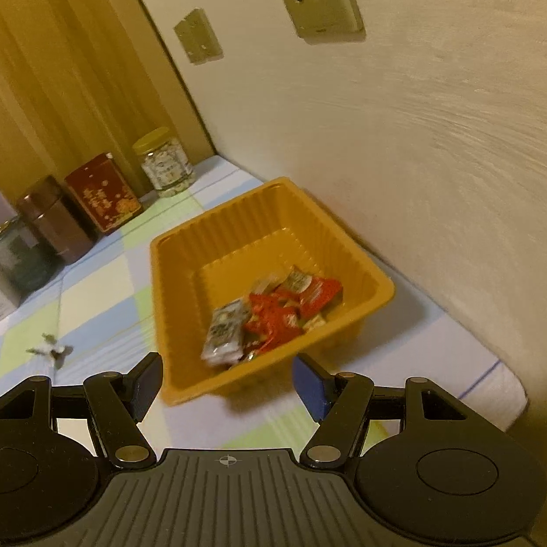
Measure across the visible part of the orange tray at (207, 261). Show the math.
Real size ≈ 21.3 cm
Edges: (155, 326), (354, 241)
Size in pixels = √((354 - 155)² + (326 - 241)²) = 216 px
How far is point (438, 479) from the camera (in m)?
0.043
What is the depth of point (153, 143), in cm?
63.4
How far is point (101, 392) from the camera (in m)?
0.082
